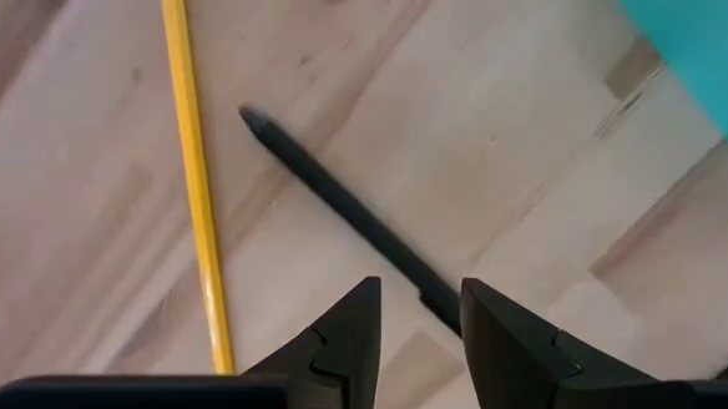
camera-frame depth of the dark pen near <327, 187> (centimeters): 15.6
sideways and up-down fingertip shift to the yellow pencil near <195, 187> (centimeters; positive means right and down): (-8.5, -1.7)
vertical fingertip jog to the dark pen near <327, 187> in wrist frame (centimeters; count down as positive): -1.7
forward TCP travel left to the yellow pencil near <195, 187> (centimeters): 5.4
